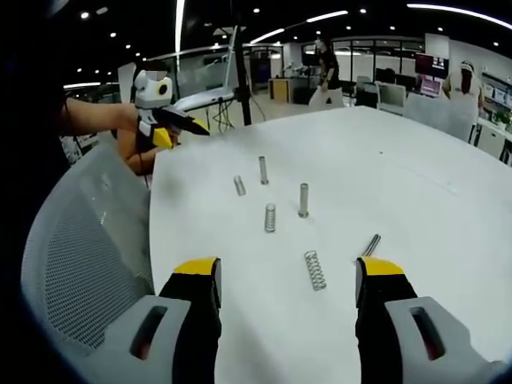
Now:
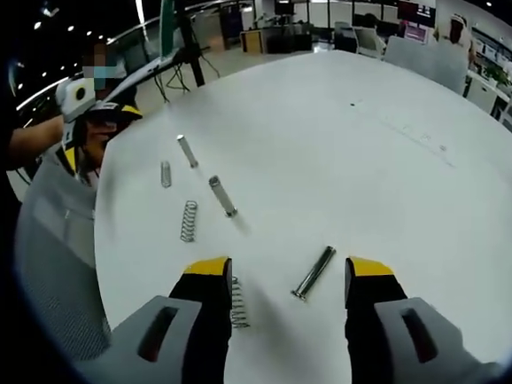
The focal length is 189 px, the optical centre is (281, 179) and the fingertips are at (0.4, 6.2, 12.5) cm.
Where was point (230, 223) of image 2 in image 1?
[304, 222]
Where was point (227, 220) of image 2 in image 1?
[300, 219]
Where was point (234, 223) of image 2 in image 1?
[307, 222]
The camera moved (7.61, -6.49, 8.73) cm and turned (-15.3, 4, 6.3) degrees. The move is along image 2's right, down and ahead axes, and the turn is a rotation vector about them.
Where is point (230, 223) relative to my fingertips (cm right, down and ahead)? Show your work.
Match in image 1: (304, 222)
Lens distortion: small
Corrected for the turn = (304, 222) rotated by (15.3, -4, -6.3) degrees = (292, 169)
Parallax in x = 292 - 230 = 62 px
Pixels from centre = 292 - 281 = 11 px
Depth = (focal length * move right - pixels from centre * move ahead) / parallax = (189 * 7.61 - 11 * 8.73) / 62 = (1438.29 - 96.03) / 62 = 1342.26 / 62 = 21.6 cm
Right of the camera ~ -6.1 cm
Down from the camera ~ 5.4 cm
From the fingertips = (right, down, depth) - fingertips = (-6.1, 5.4, 21.6) - (0.4, 6.2, 12.5) = (-6.5, -0.8, 9.1) cm
Between the fingers? no
